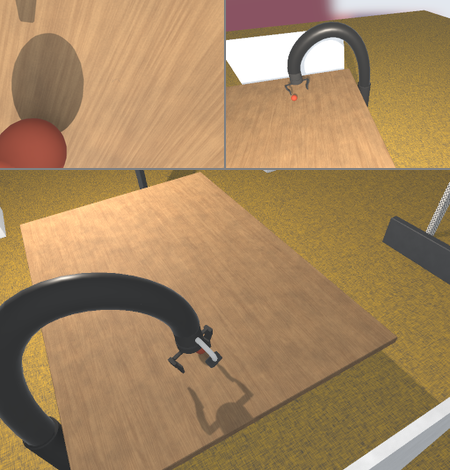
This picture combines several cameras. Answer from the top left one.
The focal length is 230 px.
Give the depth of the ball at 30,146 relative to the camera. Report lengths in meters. approx. 0.112 meters
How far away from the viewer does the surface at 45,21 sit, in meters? approx. 0.107 meters
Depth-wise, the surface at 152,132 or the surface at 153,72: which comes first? the surface at 153,72
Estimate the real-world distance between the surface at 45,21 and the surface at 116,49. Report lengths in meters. approx. 0.036 meters
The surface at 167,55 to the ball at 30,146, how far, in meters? approx. 0.081 meters
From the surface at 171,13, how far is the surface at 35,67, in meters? approx. 0.073 meters
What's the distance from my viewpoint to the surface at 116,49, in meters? approx. 0.113 meters
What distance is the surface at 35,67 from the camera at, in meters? approx. 0.121 meters
